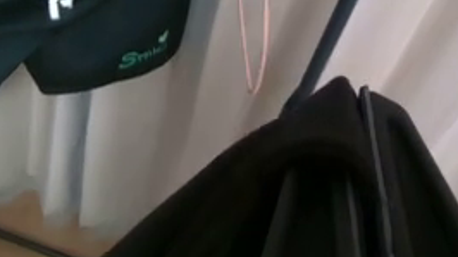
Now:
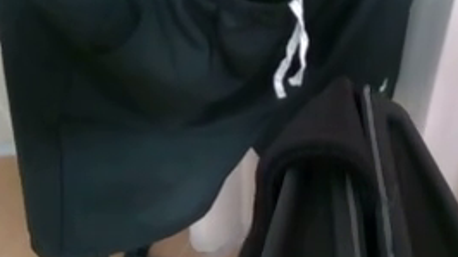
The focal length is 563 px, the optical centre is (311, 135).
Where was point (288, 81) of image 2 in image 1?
[61, 3]
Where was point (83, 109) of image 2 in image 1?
out of view
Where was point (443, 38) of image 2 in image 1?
[218, 3]
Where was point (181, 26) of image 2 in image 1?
out of view
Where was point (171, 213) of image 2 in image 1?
out of view
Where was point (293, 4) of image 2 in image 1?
out of view
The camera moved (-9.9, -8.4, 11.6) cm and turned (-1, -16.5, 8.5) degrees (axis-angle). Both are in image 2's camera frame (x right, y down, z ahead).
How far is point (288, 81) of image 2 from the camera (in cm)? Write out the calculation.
In image 1: (61, 3)
Lens distortion: small
With the camera's turn undone = (61, 3) rotated by (1, 16.5, -8.5) degrees = (221, 28)
Disparity in x = 221 - 288 = -67 px
Pixels from centre = 221 - 311 = -90 px
Depth = (focal length * move right - pixels from centre * move ahead) / disparity = (563 * (-9.9) - (-90) * 11.6) / (-67) = (-5573.7 - (-1044)) / (-67) = -4529.7 / (-67) = 67.6 cm
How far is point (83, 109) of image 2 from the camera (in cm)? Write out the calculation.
In image 1: out of view, so can't triangulate
Depth ~ 58.8 cm
